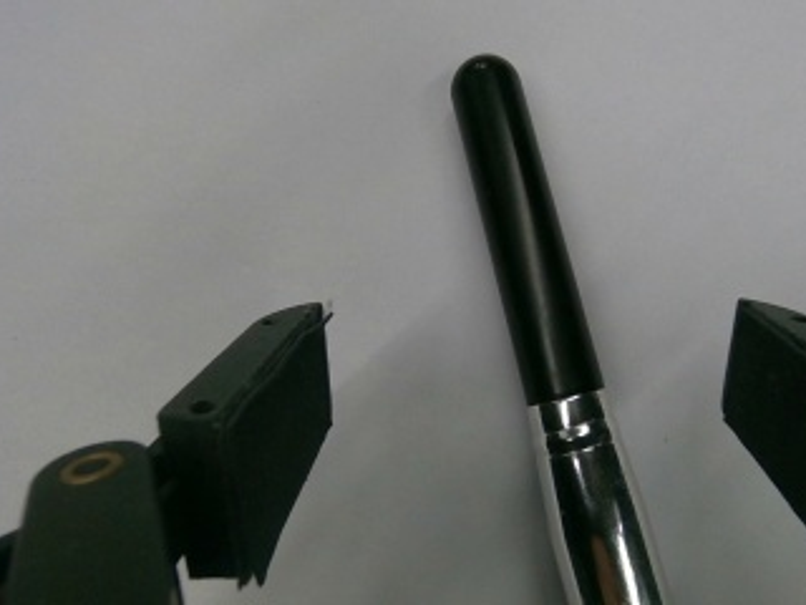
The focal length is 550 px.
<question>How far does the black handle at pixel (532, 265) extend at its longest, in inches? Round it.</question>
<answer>3 inches.</answer>
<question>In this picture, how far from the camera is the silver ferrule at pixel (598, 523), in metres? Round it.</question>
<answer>0.10 metres.</answer>
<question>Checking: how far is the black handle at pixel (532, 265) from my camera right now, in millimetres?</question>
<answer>114 millimetres.</answer>
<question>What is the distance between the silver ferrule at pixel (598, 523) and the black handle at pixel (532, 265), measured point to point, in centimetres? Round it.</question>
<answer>5 centimetres.</answer>
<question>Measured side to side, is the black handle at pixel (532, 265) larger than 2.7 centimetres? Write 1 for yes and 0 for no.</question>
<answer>0</answer>
